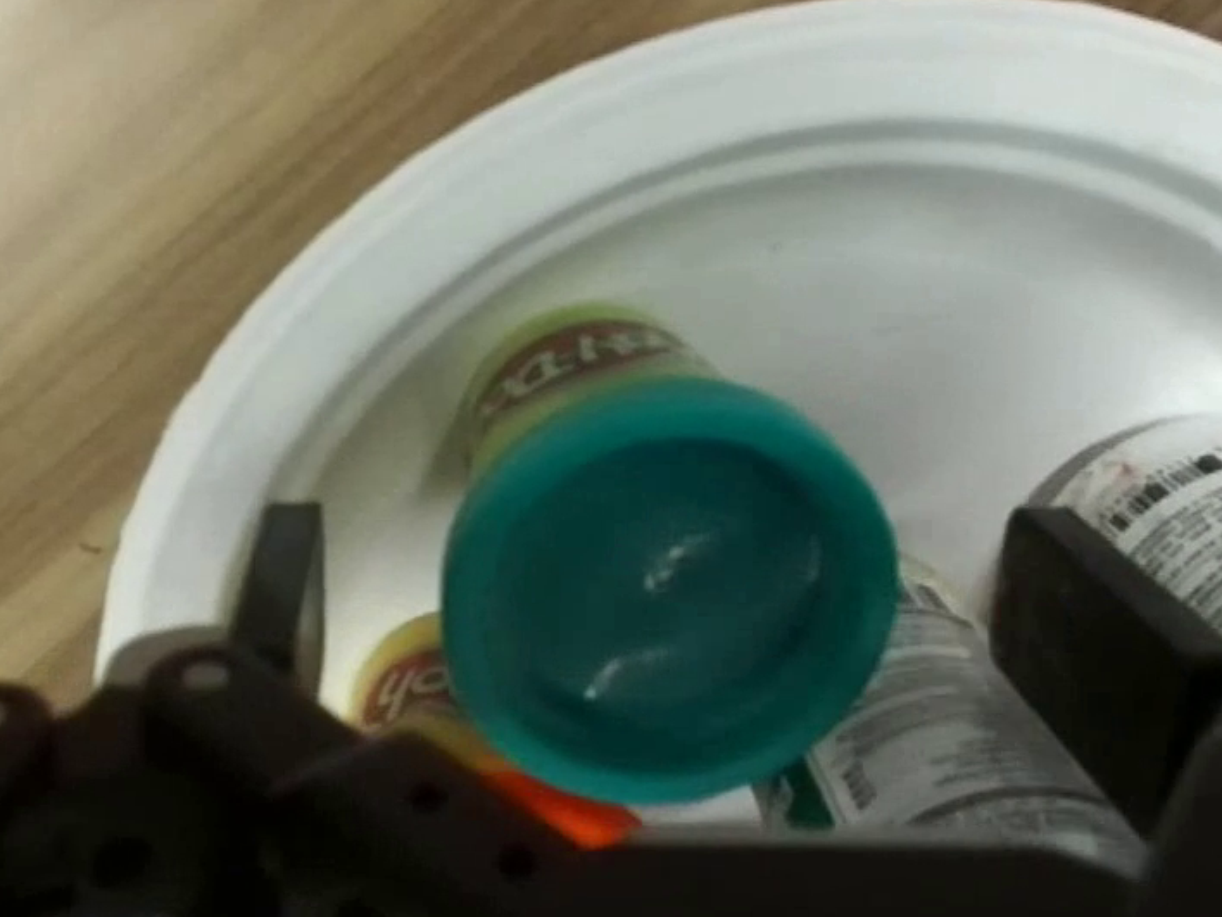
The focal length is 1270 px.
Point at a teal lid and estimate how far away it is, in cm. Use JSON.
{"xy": [670, 594], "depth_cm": 14.4}
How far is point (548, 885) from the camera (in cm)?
8.2
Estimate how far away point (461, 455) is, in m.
0.191
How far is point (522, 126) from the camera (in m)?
0.157
